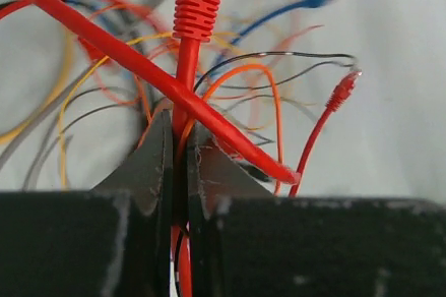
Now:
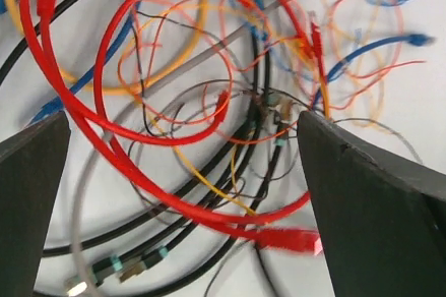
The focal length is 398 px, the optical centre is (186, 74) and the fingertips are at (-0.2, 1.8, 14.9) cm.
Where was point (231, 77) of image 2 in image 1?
[111, 100]
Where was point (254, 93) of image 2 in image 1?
[141, 108]
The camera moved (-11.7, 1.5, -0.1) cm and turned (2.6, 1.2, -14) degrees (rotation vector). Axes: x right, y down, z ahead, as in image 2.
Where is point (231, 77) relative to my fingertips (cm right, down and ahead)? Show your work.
In image 1: (111, 100)
Lens distortion: small
Without the rotation = (111, 100) rotated by (-2.6, -1.2, 14) degrees = (96, 98)
Disparity in x = 96 - 231 = -135 px
Pixels from centre = 96 - 186 = -90 px
Depth = (focal length * move right - pixels from centre * move ahead) / disparity = (398 * (-11.7) - (-90) * (-0.1)) / (-135) = (-4656.6 - 9) / (-135) = -4665.6 / (-135) = 34.6 cm
Right of the camera = (x - centre x) * depth / focal length = (231 - 186) * 34.6 / 398 = 3.9 cm
Down from the camera = (y - centre y) * depth / focal length = (77 - 74) * 34.6 / 398 = 0.3 cm
From the fingertips = (right, down, depth) - fingertips = (3.9, 0.3, 34.6) - (-0.2, 1.8, 14.9) = (4.1, -1.5, 19.7) cm
Would closing now pinch that exact spot? no
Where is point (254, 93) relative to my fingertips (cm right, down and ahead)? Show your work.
In image 1: (141, 108)
Lens distortion: small
Without the rotation = (141, 108) rotated by (-2.6, -1.2, 14) degrees = (123, 113)
Disparity in x = 123 - 254 = -131 px
Pixels from centre = 123 - 186 = -63 px
Depth = (focal length * move right - pixels from centre * move ahead) / disparity = (398 * (-11.7) - (-63) * (-0.1)) / (-131) = (-4656.6 - 6.3) / (-131) = -4662.9 / (-131) = 35.6 cm
Right of the camera = (x - centre x) * depth / focal length = (254 - 186) * 35.6 / 398 = 6.1 cm
Down from the camera = (y - centre y) * depth / focal length = (93 - 74) * 35.6 / 398 = 1.7 cm
From the fingertips = (right, down, depth) - fingertips = (6.1, 1.7, 35.6) - (-0.2, 1.8, 14.9) = (6.3, -0.1, 20.7) cm
Would closing now pinch that exact spot? no
